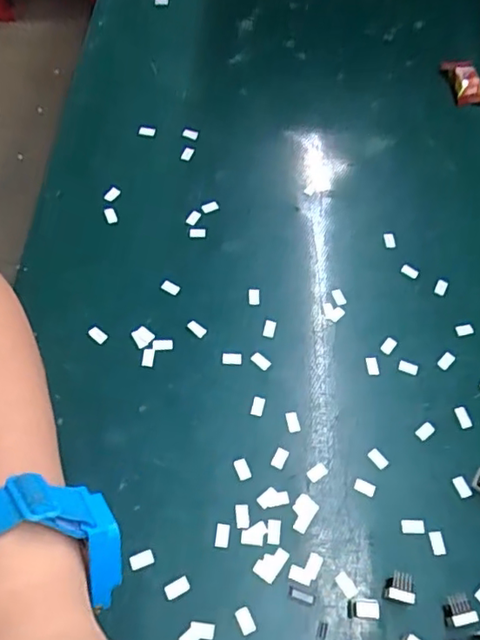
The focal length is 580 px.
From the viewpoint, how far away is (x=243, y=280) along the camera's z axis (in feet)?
1.227

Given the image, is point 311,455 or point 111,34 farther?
point 111,34

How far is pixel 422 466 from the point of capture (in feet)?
1.073

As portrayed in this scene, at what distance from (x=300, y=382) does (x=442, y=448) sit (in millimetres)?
88

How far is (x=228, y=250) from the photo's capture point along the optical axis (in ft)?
1.260

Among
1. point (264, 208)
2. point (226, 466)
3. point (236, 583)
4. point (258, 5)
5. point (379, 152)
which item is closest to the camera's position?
point (236, 583)

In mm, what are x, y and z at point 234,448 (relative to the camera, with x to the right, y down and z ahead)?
(-3, 71, 320)

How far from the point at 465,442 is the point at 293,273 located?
145mm

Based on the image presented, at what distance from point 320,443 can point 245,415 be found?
45 mm

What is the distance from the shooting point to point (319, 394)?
341 mm

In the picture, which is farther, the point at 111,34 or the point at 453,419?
the point at 111,34

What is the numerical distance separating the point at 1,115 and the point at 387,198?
3.761 ft

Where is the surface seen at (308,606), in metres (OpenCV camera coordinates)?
(0.033, 0.140, 0.284)

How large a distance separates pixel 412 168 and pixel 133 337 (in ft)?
0.835

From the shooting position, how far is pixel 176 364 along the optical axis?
0.340 meters

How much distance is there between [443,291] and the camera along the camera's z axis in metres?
0.388

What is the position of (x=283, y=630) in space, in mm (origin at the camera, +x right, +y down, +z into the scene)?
(21, 149, 279)

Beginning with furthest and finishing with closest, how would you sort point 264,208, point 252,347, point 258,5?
1. point 258,5
2. point 264,208
3. point 252,347

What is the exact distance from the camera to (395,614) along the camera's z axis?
0.286 meters

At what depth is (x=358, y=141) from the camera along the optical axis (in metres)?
0.463

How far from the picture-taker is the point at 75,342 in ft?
1.128

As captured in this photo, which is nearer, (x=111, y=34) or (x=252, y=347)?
(x=252, y=347)

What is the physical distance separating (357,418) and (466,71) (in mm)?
341
